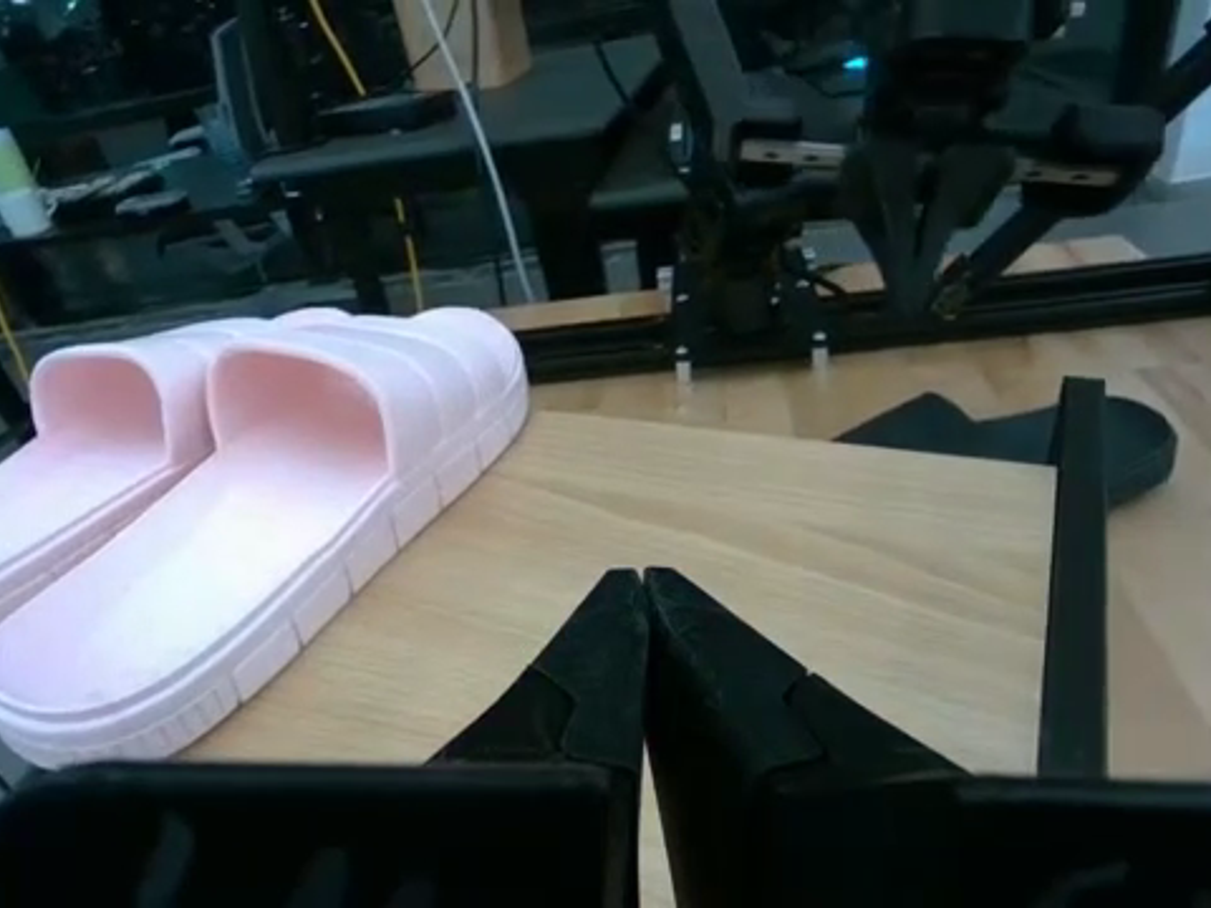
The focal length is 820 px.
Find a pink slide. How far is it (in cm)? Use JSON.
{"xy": [367, 407], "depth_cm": 28.1}
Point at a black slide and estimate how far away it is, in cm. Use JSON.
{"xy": [927, 427], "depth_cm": 45.5}
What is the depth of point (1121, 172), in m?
0.38
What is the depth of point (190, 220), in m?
1.94
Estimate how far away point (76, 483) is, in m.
0.31
